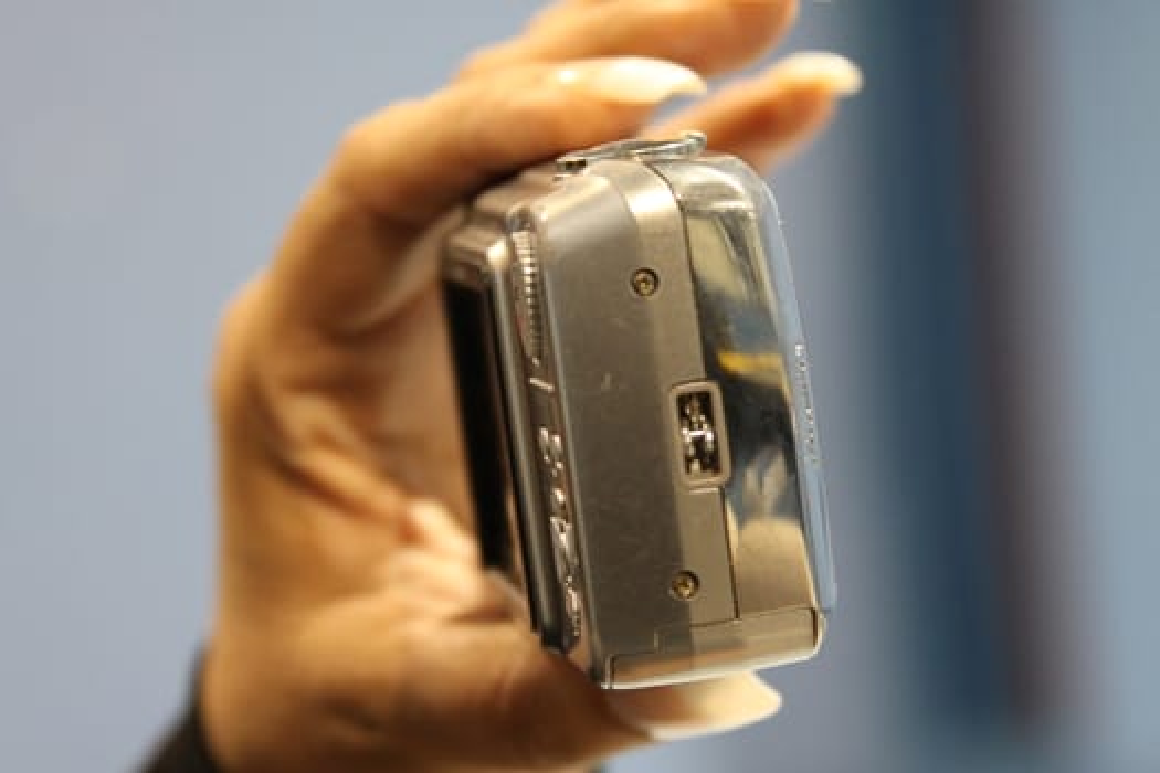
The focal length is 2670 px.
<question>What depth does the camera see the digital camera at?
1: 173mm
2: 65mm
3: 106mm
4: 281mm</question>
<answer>4</answer>
